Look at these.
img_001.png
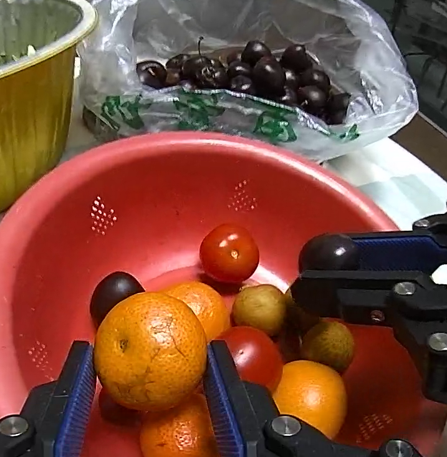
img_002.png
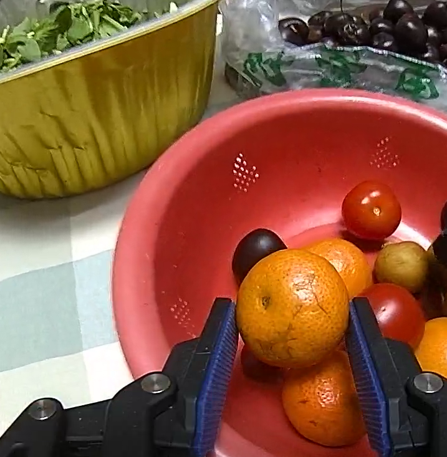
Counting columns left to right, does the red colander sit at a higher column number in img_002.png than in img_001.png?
yes

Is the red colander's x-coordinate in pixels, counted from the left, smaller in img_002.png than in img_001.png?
no

